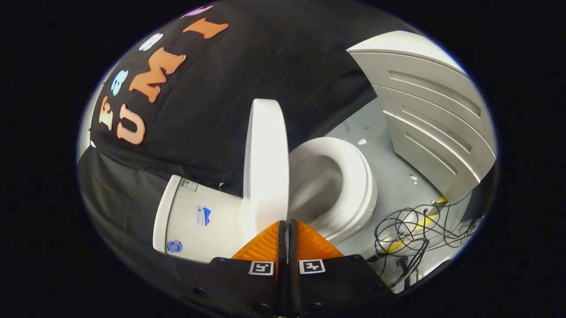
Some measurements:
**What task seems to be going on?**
A gripper seems to be working at a toilet, perhaps to move its lid or seat.

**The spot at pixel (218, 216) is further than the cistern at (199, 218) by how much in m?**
approximately 0.060 m

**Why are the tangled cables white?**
The tangled cables are actually black, not white.

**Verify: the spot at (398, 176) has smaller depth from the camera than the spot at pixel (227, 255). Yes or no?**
no

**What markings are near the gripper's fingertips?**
There are square black-and-white fiducial markers at the base of the orange fingers.

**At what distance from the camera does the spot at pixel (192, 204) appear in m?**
approximately 0.427 m

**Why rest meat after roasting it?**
Resting lets the juices settle back through the meat, so less runs out when it is cut.

